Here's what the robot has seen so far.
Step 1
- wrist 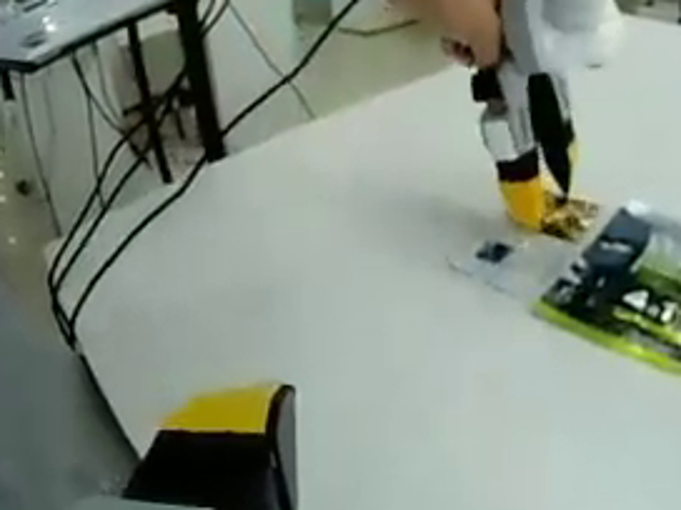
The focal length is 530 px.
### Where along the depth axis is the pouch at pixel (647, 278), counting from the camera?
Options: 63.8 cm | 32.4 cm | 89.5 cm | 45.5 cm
32.4 cm

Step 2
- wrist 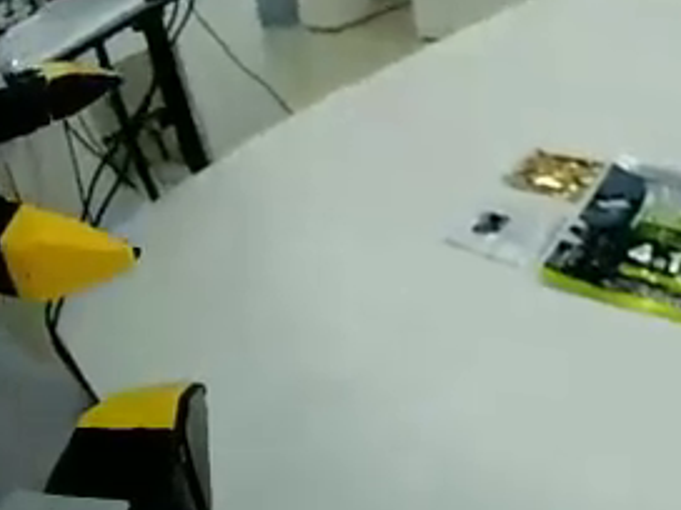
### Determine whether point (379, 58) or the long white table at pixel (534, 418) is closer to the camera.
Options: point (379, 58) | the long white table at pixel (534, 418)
the long white table at pixel (534, 418)

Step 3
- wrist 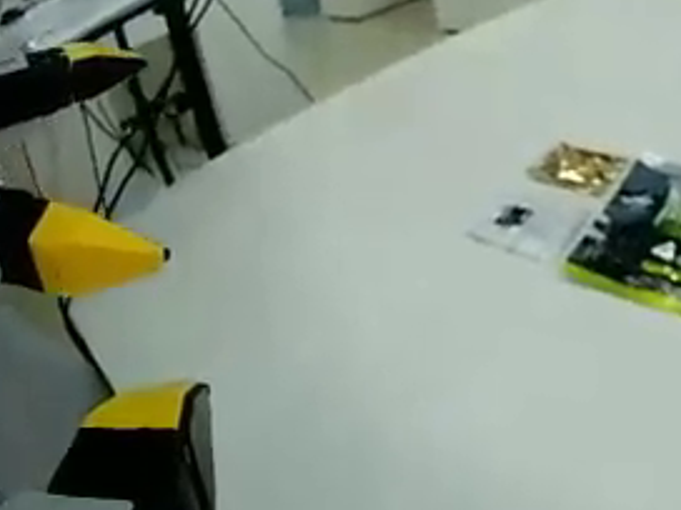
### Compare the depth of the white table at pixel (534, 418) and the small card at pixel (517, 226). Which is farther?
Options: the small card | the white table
the small card

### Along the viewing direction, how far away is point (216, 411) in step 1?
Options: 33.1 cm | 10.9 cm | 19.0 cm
10.9 cm

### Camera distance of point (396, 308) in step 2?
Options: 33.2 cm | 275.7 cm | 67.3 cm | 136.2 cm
33.2 cm

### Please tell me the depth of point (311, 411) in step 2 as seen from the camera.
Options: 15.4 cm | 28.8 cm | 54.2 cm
28.8 cm

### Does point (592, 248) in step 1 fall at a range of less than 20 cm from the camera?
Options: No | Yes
No

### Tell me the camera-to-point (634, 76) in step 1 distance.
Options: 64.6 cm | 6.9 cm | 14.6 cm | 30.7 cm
64.6 cm

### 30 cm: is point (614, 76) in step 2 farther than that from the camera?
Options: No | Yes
Yes

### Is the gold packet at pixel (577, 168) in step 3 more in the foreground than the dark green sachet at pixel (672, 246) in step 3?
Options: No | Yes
No

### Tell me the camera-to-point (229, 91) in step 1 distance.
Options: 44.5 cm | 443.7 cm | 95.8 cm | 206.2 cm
206.2 cm

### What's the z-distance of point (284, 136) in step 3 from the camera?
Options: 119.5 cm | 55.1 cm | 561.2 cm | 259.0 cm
55.1 cm

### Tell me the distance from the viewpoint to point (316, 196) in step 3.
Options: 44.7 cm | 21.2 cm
44.7 cm

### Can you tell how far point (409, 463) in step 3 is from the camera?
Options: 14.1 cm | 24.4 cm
24.4 cm

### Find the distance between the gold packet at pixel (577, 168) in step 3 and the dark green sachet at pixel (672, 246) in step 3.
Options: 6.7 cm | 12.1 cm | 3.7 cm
12.1 cm

